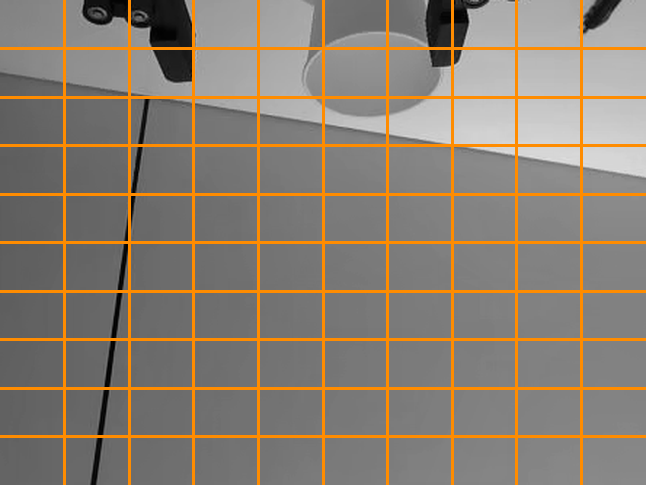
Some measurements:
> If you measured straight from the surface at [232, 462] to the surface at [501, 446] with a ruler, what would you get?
24.7 cm
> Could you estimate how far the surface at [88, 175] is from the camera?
51.5 cm
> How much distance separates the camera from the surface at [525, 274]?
61.3 cm
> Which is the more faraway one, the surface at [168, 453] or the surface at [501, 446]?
the surface at [501, 446]
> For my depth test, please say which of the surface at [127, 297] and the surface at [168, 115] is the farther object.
the surface at [168, 115]
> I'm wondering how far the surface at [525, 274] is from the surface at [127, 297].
40.3 cm
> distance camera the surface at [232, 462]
46.0 cm
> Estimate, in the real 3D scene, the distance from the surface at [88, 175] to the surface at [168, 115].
9.9 cm
